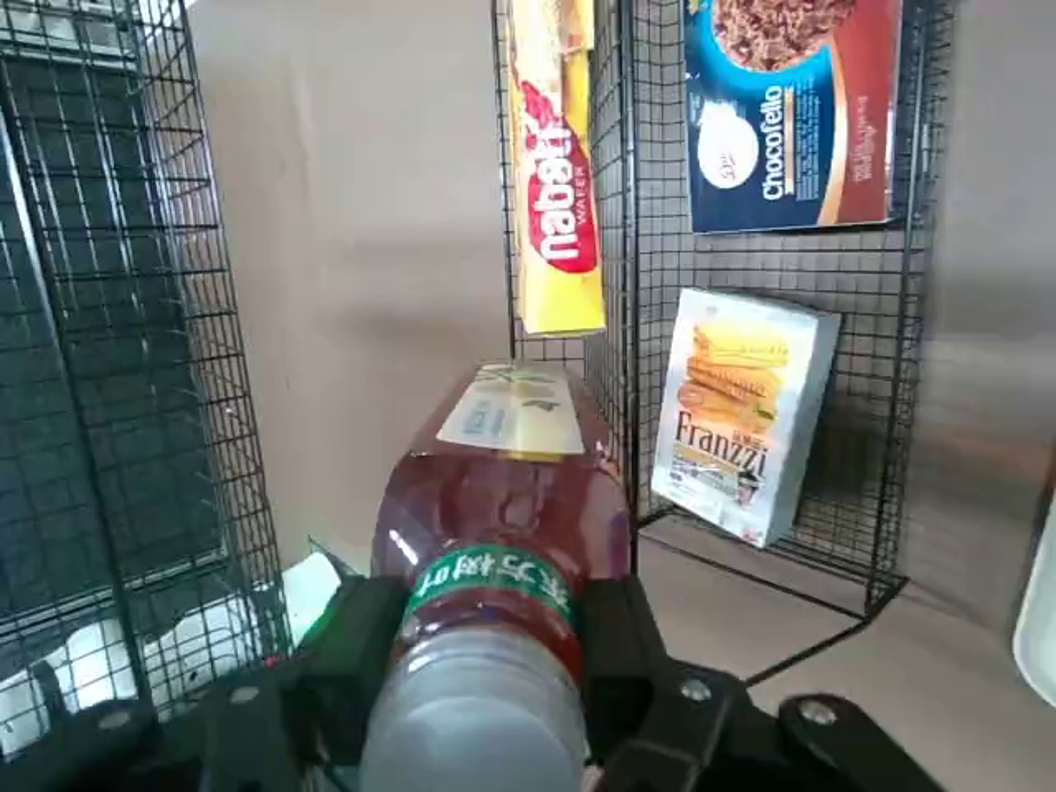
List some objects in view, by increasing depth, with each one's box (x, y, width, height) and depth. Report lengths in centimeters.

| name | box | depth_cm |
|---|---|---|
| yellow wafer package | [507, 0, 99, 335] | 25.9 |
| blue cereal box | [683, 0, 218, 233] | 34.1 |
| white Franzzi biscuit box | [652, 289, 188, 257] | 41.1 |
| black wire basket | [492, 0, 462, 617] | 42.9 |

